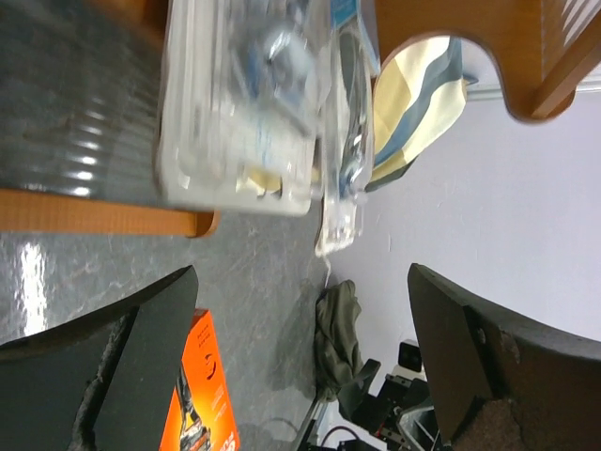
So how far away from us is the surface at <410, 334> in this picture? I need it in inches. approx. 37.5 in
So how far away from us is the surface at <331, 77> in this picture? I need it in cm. approx. 19.3 cm
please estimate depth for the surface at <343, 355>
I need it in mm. approx. 831 mm
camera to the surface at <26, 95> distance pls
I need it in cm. approx. 19.4 cm
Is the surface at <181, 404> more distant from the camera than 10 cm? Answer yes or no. yes
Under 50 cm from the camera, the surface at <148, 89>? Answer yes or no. yes
